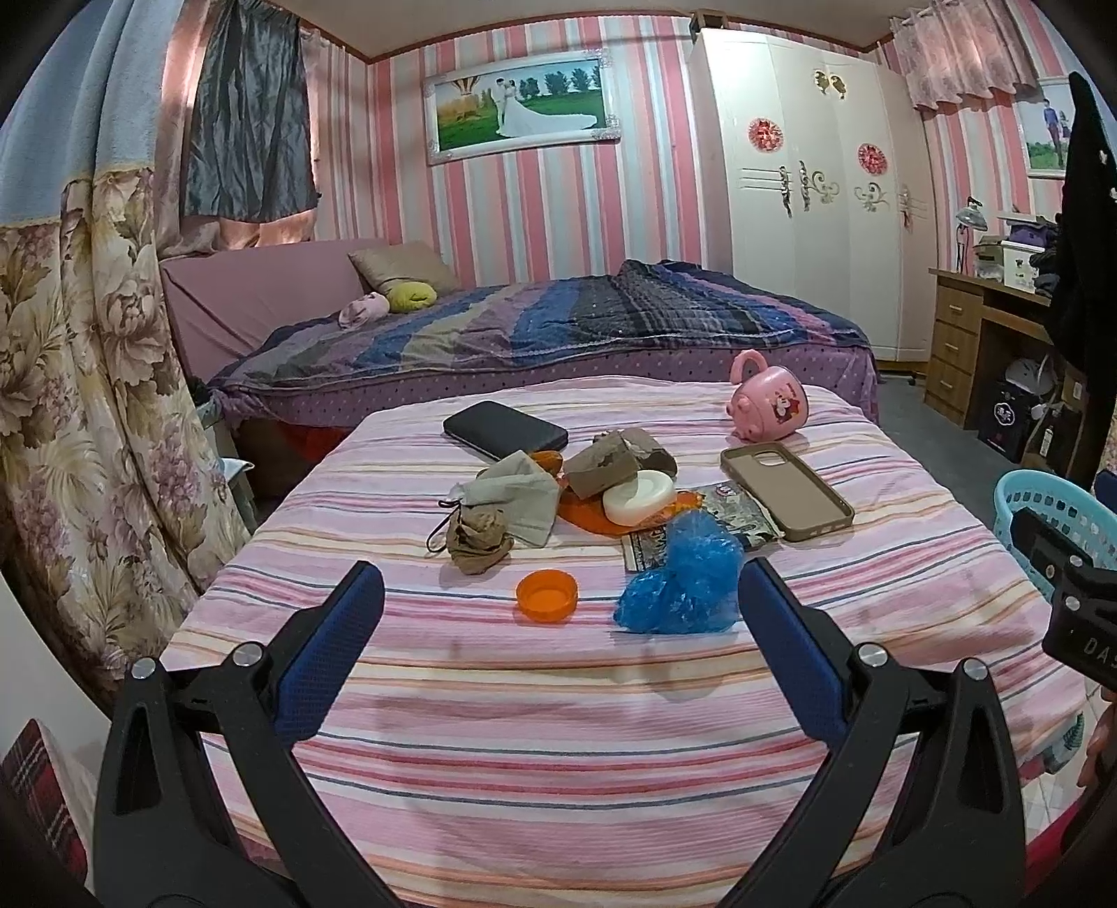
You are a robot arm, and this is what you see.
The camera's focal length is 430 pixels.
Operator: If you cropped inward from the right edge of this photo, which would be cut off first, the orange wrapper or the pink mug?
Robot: the pink mug
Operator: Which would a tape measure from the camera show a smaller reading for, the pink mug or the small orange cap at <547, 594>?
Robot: the small orange cap
